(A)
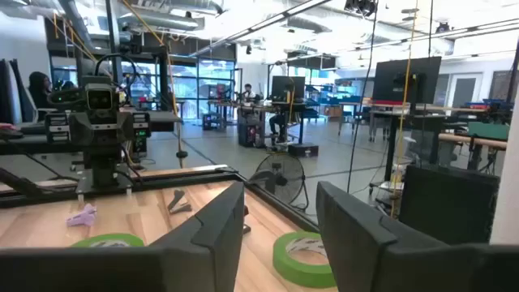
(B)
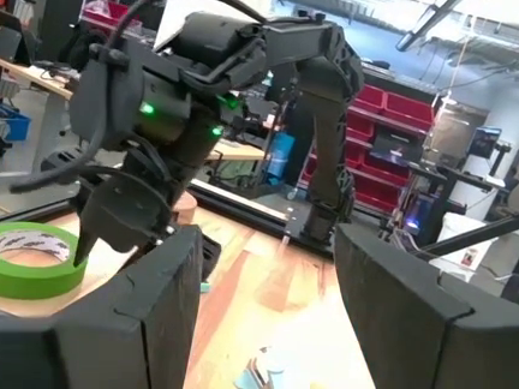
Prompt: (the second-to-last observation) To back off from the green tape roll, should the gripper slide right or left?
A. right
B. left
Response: A.

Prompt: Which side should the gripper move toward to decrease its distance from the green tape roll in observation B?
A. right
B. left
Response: B.

